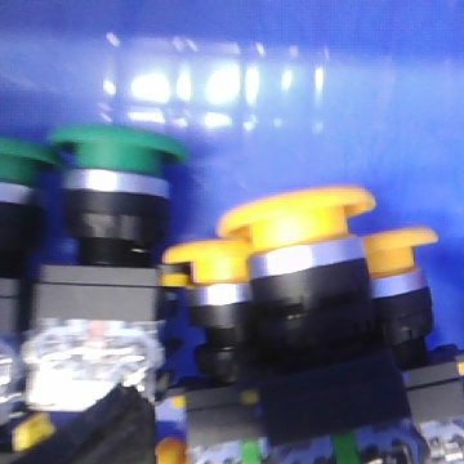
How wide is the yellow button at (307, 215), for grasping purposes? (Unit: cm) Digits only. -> 1.1
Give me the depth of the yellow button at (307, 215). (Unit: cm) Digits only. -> 13.9
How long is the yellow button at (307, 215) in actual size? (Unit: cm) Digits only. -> 3.8
